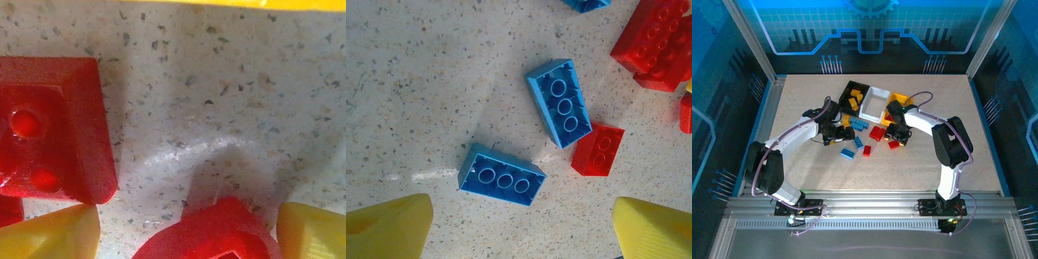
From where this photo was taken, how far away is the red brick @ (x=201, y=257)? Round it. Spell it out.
eight centimetres
